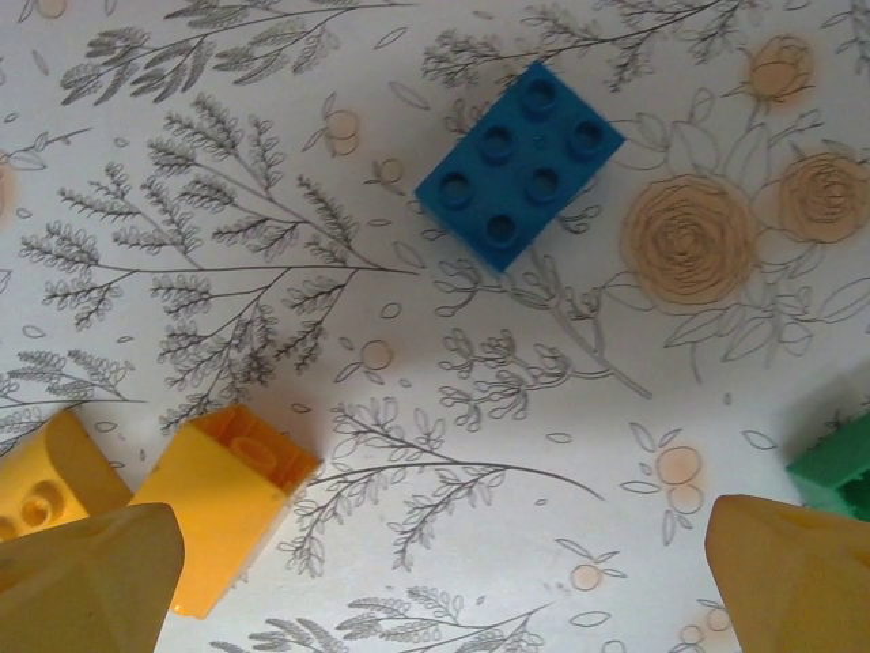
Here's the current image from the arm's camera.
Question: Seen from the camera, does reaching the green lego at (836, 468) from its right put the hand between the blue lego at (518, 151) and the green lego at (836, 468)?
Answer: no

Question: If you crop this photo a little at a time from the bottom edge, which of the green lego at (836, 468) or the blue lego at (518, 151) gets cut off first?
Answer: the green lego

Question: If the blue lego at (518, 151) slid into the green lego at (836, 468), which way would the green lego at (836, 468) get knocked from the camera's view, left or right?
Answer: right

